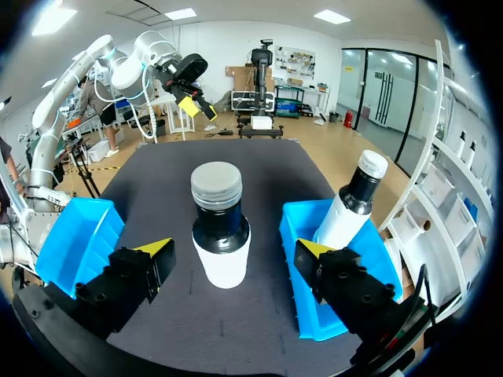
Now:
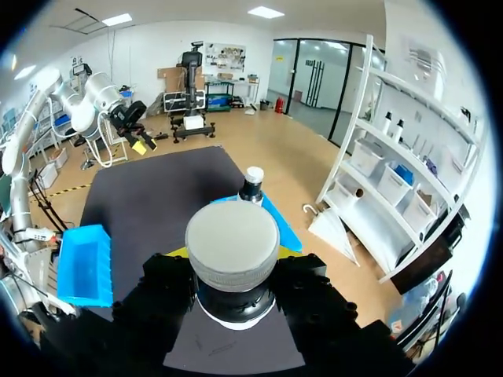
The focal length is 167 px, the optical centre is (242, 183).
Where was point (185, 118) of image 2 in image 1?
[252, 117]
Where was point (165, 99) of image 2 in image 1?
[233, 97]
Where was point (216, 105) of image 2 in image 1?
[285, 110]
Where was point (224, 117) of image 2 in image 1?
[293, 123]
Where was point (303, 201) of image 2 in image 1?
hidden
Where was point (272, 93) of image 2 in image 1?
[341, 106]
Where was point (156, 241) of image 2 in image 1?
[182, 244]
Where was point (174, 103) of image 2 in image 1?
[241, 102]
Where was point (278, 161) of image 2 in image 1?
[345, 177]
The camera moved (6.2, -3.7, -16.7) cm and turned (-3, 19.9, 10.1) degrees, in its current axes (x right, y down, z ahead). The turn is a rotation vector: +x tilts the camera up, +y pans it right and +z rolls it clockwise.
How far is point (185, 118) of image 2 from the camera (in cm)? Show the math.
Match in image 1: (252, 117)
Lens distortion: too large to triangulate
Estimated depth ≈ 235.7 cm
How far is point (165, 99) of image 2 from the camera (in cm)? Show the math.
Match in image 1: (233, 97)
Lens distortion: too large to triangulate
Estimated depth ≈ 298.0 cm
